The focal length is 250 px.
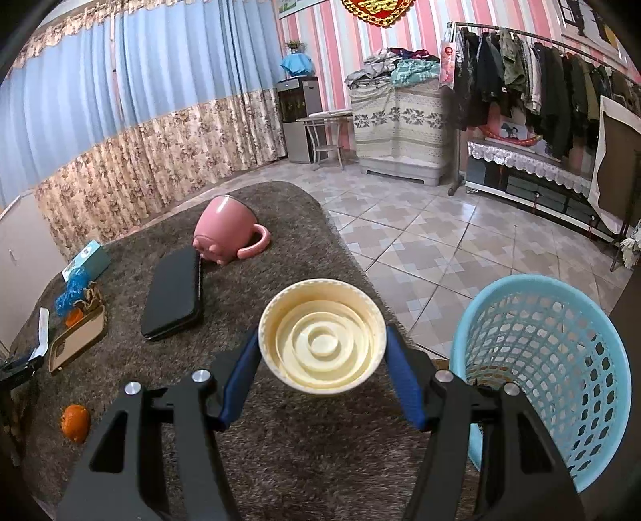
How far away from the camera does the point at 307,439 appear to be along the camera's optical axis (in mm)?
132

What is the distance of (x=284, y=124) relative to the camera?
2.507 m

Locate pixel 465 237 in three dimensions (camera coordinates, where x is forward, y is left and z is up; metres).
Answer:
(1.145, -0.763, 0.138)

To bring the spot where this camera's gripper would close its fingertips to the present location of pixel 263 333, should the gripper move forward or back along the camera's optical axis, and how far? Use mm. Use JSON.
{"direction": "back", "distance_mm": 27}

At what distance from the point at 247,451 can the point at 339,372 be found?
10.1cm

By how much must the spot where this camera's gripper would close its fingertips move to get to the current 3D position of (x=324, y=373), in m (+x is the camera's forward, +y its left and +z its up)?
(-0.025, 0.000, -0.013)

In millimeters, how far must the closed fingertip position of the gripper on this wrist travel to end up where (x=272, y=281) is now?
141

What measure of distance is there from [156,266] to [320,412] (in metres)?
0.306

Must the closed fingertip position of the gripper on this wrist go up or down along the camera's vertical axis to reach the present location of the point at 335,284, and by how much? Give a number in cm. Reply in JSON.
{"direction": "up", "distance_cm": 2.6}

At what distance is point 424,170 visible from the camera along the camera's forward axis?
1.681 meters

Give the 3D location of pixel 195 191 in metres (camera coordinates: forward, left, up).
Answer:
(2.278, 1.322, 0.750)

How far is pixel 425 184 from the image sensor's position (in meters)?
1.749

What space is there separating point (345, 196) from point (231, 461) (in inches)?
67.06

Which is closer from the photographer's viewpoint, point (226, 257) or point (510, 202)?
point (226, 257)

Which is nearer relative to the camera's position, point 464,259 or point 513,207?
point 464,259

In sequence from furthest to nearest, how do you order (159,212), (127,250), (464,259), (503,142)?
(159,212)
(503,142)
(464,259)
(127,250)

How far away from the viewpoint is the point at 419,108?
1.408 meters

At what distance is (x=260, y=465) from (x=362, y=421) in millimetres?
76

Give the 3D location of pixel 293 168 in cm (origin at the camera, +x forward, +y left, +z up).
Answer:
(251.9, 30.4, 102.5)

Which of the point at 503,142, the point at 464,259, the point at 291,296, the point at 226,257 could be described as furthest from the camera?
the point at 503,142

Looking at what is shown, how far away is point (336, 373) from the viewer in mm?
105

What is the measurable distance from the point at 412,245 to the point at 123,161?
241.4 cm

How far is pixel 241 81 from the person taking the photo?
6.697 feet

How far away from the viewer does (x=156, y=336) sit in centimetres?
21.0

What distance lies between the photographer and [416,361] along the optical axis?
82 mm

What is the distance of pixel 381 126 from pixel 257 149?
5.064ft

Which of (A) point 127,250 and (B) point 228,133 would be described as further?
(B) point 228,133
